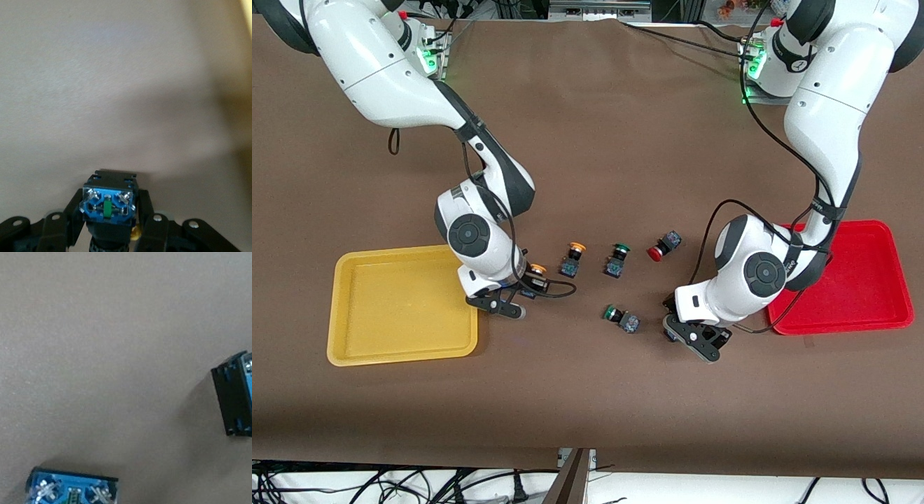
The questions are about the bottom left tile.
The distance from the camera to point x=209, y=468 is 19.2 cm.
The camera is separated from point x=182, y=320 by 20.1 cm.
Between point x=224, y=464 and point x=248, y=425, the distance is 2.1 cm.
Seen from the camera, point x=158, y=336 lies at a depth of 19.6 cm.
Seen from the camera, point x=244, y=309 lies at a depth of 21.0 cm.
In the real scene, point x=219, y=379 and point x=158, y=336 are separated by 3.7 cm, point to point.
